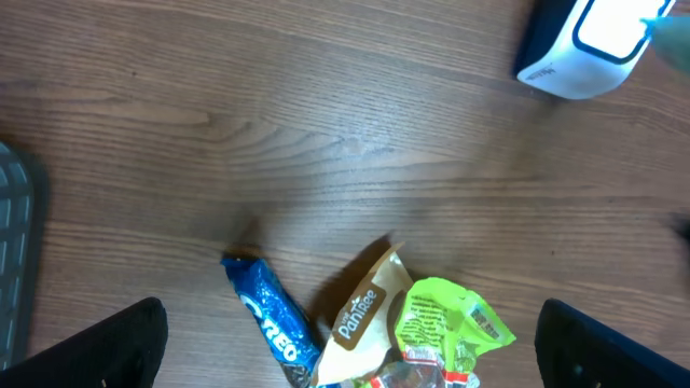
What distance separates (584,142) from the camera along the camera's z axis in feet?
1.339

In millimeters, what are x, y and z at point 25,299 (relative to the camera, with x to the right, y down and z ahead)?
(-302, 98, 326)

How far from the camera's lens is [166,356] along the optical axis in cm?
35.7

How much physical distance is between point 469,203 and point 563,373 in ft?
1.074

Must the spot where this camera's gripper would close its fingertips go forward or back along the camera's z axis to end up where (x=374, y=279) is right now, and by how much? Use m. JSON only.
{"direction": "forward", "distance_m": 0.264}

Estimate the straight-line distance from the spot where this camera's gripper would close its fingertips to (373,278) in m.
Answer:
0.270

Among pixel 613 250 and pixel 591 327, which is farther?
pixel 613 250

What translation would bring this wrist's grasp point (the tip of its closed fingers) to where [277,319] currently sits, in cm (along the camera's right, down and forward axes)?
(-6.3, 8.3, 23.2)

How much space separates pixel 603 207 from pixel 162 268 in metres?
0.506

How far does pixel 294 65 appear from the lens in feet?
1.128

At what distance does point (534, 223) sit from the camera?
410 millimetres

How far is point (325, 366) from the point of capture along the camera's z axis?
0.325 metres

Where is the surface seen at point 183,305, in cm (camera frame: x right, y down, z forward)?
(-16.5, 11.2, 35.4)

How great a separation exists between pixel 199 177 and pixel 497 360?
403 millimetres

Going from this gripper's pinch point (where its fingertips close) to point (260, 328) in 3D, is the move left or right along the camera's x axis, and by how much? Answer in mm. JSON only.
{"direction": "left", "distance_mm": 81}

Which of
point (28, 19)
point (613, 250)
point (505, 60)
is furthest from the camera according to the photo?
point (613, 250)

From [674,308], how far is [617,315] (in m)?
0.087

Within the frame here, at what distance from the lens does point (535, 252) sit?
415mm

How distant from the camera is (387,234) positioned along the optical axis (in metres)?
0.381

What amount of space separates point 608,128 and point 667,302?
0.252 meters

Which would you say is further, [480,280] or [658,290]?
[658,290]

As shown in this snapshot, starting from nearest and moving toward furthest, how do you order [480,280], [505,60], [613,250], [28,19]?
[28,19]
[505,60]
[480,280]
[613,250]

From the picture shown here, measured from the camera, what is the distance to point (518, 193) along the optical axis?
40.1cm

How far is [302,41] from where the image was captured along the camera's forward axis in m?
0.342

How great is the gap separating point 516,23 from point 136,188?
1.404ft

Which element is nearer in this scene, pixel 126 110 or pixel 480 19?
pixel 126 110

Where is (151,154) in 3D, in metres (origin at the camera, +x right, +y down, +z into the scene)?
(-0.186, -0.039, 0.332)
